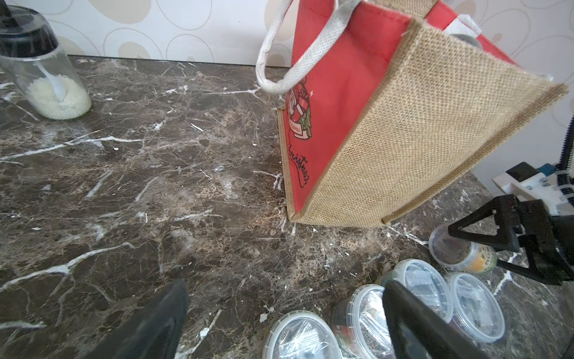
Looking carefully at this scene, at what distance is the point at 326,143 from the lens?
239 mm

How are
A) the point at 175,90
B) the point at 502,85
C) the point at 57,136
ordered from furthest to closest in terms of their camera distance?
the point at 175,90 → the point at 57,136 → the point at 502,85

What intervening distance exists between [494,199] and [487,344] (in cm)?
19.6

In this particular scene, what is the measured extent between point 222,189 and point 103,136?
0.622 ft

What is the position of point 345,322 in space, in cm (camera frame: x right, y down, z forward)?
(6.4, 14.1, 21.1)

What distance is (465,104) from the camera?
17.3 centimetres

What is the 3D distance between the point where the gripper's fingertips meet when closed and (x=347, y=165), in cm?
15.1

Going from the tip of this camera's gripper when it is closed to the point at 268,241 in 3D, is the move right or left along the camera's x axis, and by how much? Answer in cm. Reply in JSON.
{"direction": "left", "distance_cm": 2.3}

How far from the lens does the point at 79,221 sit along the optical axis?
234 mm

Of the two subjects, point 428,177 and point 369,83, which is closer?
point 369,83

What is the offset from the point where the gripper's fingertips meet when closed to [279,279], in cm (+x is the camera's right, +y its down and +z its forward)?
(-0.6, 7.0, 16.4)

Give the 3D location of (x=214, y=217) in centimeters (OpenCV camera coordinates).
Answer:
(-9.7, 5.0, 27.8)

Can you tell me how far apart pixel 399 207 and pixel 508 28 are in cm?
54.6

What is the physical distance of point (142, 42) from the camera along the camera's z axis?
42.3 centimetres

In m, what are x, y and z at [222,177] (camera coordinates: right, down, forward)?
(-0.097, -0.002, 0.315)

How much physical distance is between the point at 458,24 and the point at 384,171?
240 mm

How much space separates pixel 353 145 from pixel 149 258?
256 mm

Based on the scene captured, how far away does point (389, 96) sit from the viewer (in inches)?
6.28

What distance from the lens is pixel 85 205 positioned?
9.61 inches

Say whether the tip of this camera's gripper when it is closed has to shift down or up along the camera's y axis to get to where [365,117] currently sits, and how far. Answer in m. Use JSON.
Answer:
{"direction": "up", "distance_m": 0.100}

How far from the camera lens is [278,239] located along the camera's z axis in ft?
0.94

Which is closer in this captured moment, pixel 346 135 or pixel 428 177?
pixel 346 135

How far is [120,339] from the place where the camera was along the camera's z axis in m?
0.06

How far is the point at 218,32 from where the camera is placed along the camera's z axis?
1.528 feet

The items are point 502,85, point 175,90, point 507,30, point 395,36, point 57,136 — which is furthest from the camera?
point 507,30

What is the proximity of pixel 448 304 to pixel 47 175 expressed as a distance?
1.661 ft

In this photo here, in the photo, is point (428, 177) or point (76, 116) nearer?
point (428, 177)
